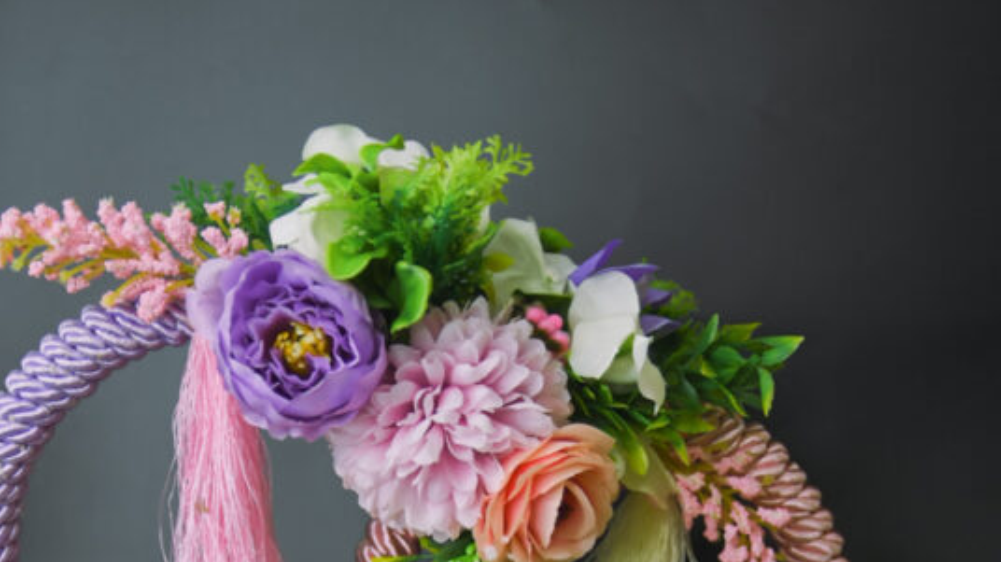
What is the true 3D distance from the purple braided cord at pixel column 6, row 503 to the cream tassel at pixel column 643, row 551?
approximately 22.6cm
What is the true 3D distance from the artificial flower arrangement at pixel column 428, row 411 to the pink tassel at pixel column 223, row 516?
approximately 10.6cm
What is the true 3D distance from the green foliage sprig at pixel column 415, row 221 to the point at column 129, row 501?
approximately 40.9cm
